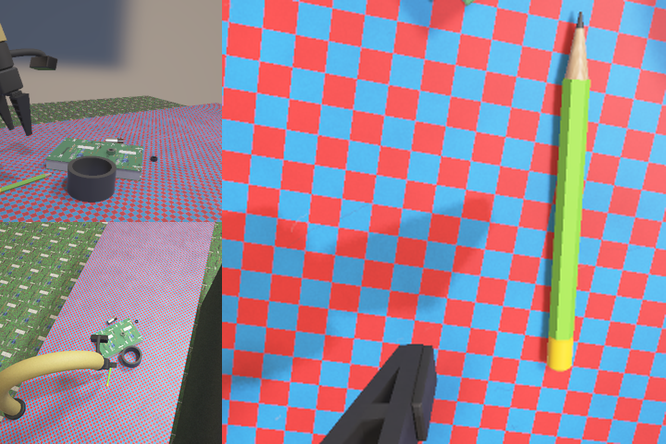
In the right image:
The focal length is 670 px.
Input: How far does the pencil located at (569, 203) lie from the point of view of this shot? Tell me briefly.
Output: I'd say 216 mm.
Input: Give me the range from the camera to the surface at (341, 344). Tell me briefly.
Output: That's 241 mm.
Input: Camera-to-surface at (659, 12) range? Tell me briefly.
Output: 206 mm from the camera.
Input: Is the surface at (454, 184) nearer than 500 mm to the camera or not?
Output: yes
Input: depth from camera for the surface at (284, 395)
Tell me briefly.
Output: 247 mm, roughly.
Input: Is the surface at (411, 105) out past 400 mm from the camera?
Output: no
